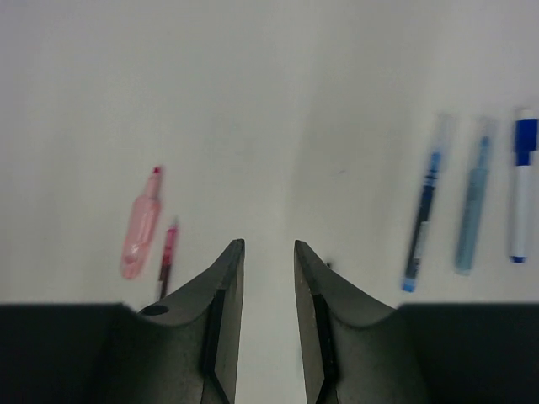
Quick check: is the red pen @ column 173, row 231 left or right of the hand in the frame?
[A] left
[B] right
A
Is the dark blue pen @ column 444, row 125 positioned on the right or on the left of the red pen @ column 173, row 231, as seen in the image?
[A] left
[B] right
B
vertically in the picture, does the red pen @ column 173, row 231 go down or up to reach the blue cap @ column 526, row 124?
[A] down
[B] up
B
